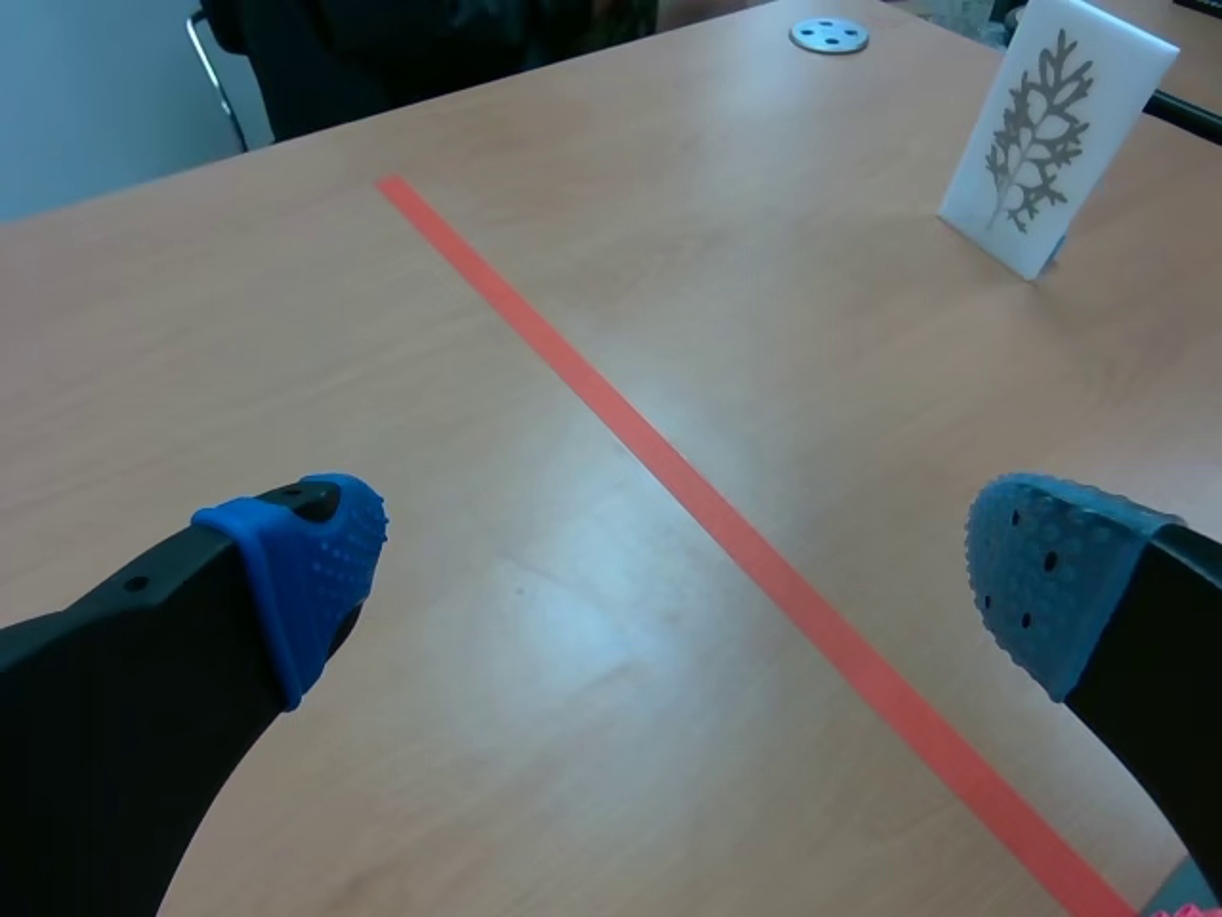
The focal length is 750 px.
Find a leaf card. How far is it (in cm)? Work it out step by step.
Location: (1051, 138)
Opposite edges: (988, 92), (1108, 166)
Size in pixels = √((1108 - 988)² + (166 - 92)²) = 141 px
Real size ≈ 8.9 cm
Depth = focal length · real size / size in pixels = 750 · 8.9 / 141 = 47.3 cm
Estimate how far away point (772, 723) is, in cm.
30.3
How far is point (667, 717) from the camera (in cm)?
30.4
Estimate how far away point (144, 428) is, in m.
0.39
